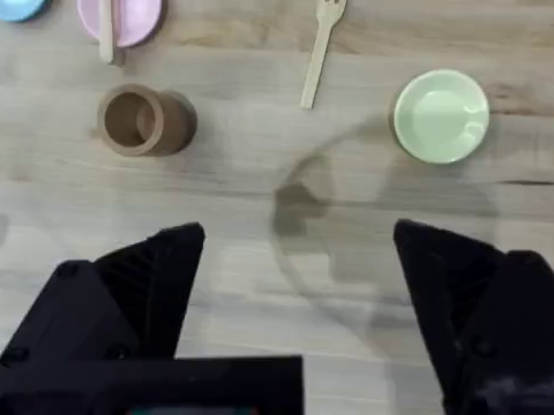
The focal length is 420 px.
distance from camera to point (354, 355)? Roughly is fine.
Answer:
It's 40 cm away.
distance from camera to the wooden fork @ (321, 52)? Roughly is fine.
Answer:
It's 37 cm away.
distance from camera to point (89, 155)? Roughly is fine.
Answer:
It's 42 cm away.
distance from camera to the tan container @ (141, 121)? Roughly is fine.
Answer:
It's 39 cm away.
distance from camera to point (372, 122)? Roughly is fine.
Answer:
It's 37 cm away.
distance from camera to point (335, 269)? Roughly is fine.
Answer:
It's 40 cm away.
